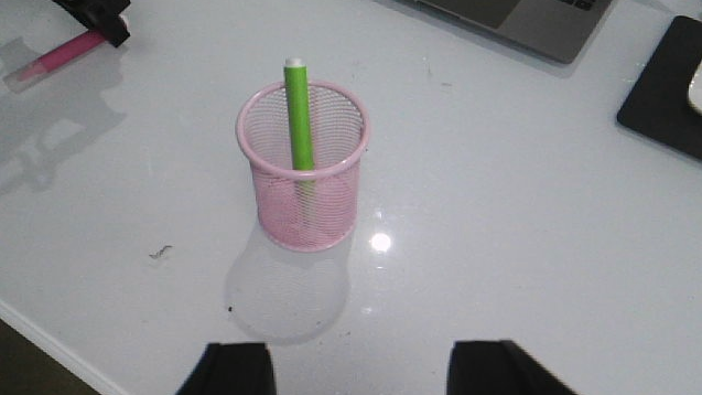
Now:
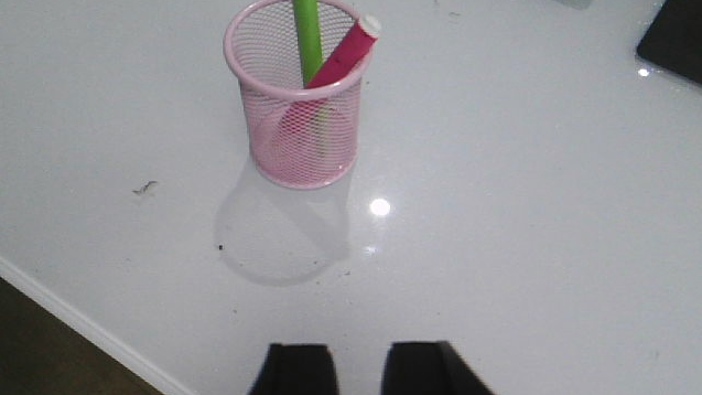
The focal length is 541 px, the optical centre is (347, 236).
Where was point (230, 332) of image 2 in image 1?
hidden
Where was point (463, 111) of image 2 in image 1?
[455, 177]
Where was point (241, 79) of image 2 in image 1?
[251, 159]
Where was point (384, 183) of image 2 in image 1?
[381, 246]
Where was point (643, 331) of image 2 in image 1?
[625, 388]
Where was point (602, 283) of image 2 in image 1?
[586, 341]
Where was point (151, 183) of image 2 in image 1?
[166, 248]
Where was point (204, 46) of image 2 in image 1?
[215, 117]
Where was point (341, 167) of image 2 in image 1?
[341, 231]
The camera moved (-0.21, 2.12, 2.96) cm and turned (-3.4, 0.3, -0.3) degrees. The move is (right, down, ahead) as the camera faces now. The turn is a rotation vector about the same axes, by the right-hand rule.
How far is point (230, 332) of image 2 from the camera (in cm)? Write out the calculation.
Same point in image 1: hidden, so can't triangulate
Estimated depth: about 33.9 cm
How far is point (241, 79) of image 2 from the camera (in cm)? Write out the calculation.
Same point in image 1: (251, 159)
Lens distortion: small
Without the rotation = (251, 159) rotated by (3.4, -0.3, 0.3) degrees = (248, 125)
Disparity in y = 125 - 79 = 46 px
Pixels from centre = 125 - 236 = -111 px
Depth = (focal length * move down - pixels from centre * move ahead) / disparity = (541 * 2.12 - (-111) * 2.96) / 46 = (1146.92 - (-328.56)) / 46 = 1475.48 / 46 = 32.1 cm
